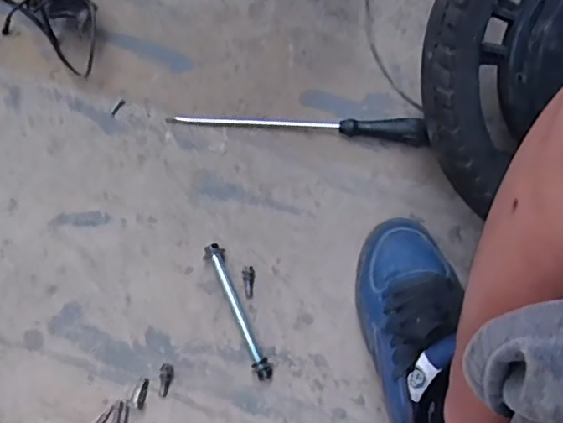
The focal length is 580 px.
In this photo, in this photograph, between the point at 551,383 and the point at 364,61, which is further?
the point at 364,61

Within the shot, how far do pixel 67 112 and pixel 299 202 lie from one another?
0.949ft

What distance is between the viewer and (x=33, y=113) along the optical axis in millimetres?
675

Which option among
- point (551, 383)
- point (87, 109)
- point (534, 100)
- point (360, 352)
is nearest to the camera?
point (551, 383)

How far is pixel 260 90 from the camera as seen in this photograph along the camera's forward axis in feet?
2.212

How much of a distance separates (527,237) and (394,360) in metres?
0.272

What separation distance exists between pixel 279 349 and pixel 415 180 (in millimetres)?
238

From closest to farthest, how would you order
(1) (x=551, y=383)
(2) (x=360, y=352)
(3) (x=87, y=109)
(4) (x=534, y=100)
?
(1) (x=551, y=383) < (4) (x=534, y=100) < (2) (x=360, y=352) < (3) (x=87, y=109)

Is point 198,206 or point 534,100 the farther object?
point 198,206

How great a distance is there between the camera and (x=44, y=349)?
613 mm

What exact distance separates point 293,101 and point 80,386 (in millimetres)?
385

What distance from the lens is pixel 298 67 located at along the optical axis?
684 mm

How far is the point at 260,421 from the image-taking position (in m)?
0.596

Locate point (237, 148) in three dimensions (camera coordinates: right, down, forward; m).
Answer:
(-0.050, -0.072, 0.659)

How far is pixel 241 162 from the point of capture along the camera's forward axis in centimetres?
65.5

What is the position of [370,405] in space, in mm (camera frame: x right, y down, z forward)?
(91, 198, 595)

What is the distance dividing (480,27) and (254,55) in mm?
271

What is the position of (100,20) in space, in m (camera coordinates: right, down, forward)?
(-0.215, -0.227, 0.692)

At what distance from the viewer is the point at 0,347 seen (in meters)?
0.614

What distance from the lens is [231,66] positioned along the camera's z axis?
0.686 metres

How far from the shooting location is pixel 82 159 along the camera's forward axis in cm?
66.1

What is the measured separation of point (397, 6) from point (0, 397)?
0.625m

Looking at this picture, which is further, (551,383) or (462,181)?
(462,181)
